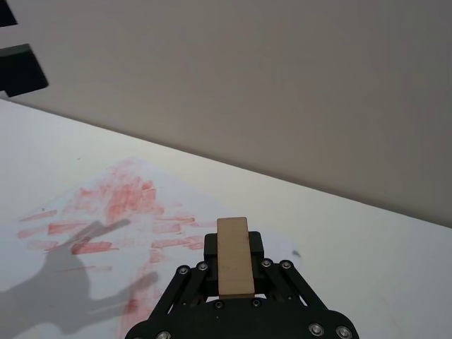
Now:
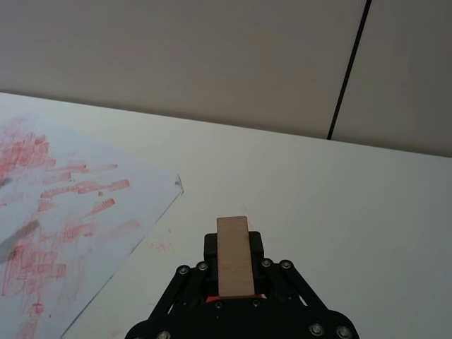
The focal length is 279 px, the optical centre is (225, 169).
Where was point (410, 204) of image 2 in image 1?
out of view
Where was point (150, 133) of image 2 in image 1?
[256, 192]
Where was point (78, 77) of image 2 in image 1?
[187, 128]
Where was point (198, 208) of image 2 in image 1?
[325, 286]
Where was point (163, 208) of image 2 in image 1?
hidden
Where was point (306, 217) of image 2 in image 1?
out of view
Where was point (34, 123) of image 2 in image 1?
[141, 168]
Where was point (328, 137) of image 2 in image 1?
out of view
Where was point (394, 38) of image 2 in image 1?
out of view
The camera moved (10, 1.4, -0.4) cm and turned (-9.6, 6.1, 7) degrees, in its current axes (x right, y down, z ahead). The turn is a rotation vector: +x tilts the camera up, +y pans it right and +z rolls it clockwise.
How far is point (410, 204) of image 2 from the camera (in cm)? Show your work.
In image 1: out of view, so can't triangulate
Depth by eye ~ 26.3 cm
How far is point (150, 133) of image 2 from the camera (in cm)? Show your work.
In image 1: (256, 192)
Lens distortion: small
Corrected for the turn = (256, 192) rotated by (9.6, -6.1, -7) degrees = (226, 143)
Parallax in x = 226 - 150 = 76 px
Pixels from centre = 226 - 225 = 1 px
Depth = (focal length * move right - pixels from centre * move ahead) / parallax = (279 * 10 - 1 * (-0.4)) / 76 = (2790 - (-0.4)) / 76 = 2790.4 / 76 = 36.7 cm
